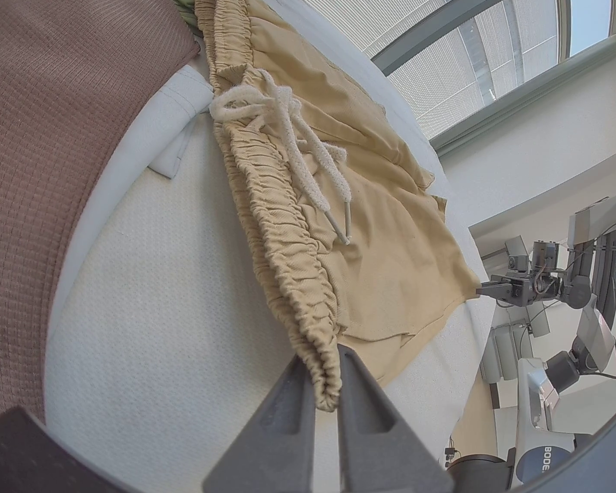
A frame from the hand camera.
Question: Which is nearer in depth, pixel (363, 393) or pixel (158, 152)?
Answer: pixel (363, 393)

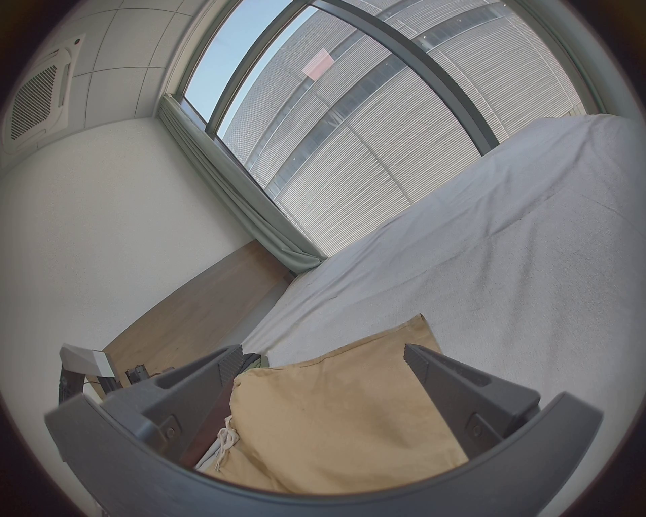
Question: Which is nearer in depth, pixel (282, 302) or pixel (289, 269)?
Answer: pixel (282, 302)

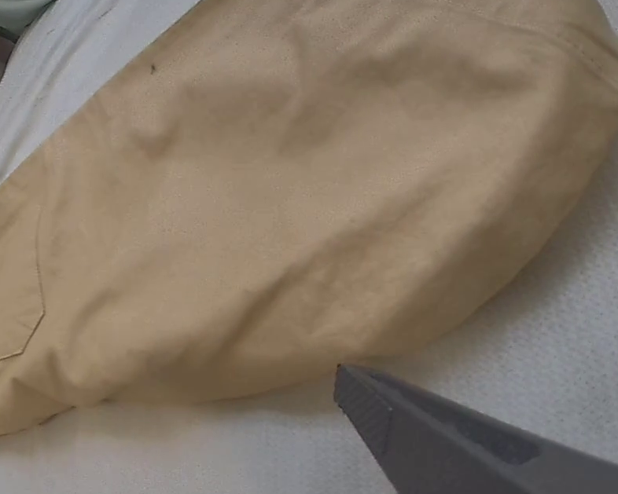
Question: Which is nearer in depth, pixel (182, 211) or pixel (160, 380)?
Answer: pixel (160, 380)

